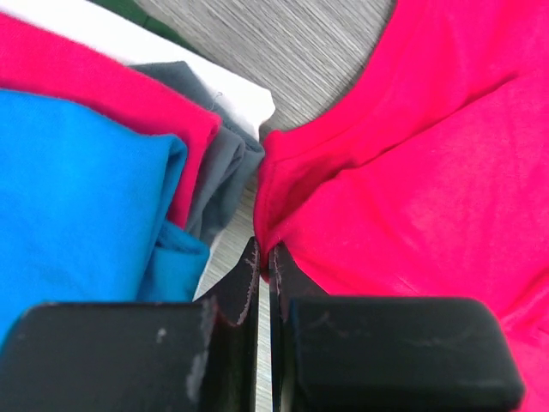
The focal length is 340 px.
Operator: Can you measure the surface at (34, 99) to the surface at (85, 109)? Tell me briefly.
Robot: They're about 1.6 cm apart.
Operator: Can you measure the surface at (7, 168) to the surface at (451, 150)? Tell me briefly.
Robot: They're about 22.5 cm apart.
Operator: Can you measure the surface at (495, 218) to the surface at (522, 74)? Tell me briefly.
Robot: They're about 9.7 cm apart.
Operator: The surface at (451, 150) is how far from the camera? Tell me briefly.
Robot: The depth is 21.2 cm.
